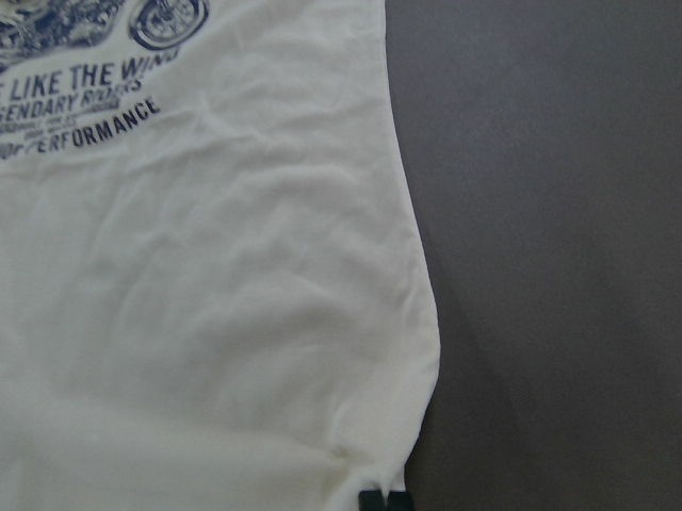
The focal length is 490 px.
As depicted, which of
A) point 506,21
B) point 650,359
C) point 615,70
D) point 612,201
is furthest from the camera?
point 506,21

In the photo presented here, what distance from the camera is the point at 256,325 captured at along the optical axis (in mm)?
217

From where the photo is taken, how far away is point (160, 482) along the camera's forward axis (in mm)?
198

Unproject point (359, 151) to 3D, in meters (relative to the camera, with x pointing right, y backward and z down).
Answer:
(0.009, -0.244, -0.051)

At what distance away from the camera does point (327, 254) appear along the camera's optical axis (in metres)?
0.23

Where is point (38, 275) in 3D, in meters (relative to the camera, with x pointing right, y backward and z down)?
(-0.151, -0.245, 0.011)

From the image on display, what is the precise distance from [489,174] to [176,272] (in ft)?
0.51

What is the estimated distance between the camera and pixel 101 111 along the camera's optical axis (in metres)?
0.27

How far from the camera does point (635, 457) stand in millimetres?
178

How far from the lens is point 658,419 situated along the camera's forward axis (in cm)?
18.1

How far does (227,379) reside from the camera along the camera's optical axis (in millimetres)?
210

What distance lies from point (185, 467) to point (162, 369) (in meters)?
0.04

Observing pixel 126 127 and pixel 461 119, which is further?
pixel 126 127

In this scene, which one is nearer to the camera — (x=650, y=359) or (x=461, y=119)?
(x=650, y=359)

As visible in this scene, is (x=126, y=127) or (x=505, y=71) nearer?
(x=505, y=71)

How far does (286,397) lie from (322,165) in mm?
111

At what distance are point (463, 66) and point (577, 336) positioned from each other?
14.6 cm

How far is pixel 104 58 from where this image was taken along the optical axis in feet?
0.97

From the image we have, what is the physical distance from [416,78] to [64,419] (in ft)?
0.76

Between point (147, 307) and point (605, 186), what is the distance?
21.4cm

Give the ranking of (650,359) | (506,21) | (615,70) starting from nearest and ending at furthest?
(650,359) → (615,70) → (506,21)

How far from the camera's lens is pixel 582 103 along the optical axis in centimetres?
23.5

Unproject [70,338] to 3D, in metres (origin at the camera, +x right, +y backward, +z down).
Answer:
(-0.126, -0.229, 0.039)
